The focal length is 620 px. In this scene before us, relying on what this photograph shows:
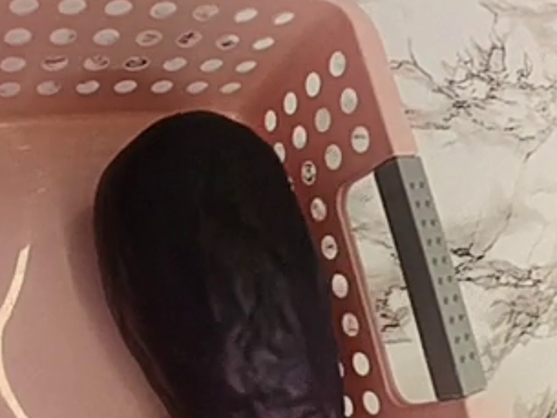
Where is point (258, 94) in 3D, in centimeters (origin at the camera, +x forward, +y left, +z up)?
(25.1, 0.8, 4.7)

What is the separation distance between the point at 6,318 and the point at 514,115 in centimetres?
31.6

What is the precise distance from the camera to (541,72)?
1.330ft

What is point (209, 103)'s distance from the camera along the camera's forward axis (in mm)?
254

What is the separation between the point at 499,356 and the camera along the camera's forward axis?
0.985ft

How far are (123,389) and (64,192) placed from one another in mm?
75

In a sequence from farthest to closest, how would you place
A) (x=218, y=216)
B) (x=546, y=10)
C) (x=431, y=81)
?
1. (x=546, y=10)
2. (x=431, y=81)
3. (x=218, y=216)

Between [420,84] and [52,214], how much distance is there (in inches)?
8.48

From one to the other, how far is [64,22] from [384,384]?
16.0 centimetres

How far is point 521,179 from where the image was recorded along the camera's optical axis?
0.354 meters

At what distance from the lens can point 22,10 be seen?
167 millimetres

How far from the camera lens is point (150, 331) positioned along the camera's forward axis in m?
0.178

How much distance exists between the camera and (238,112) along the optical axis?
0.864ft

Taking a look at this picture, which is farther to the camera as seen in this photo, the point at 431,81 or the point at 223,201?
the point at 431,81

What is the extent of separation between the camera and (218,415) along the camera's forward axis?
17.9 cm

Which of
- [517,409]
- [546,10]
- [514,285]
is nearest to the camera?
[517,409]

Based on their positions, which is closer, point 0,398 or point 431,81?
point 0,398

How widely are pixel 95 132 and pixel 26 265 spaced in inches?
2.36

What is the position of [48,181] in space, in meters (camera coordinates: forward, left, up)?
(0.220, 0.086, 0.010)

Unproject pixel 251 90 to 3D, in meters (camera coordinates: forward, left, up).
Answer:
(0.250, 0.011, 0.049)

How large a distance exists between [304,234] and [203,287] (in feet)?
0.122

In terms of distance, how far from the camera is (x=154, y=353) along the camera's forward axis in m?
0.181

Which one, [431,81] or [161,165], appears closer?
[161,165]
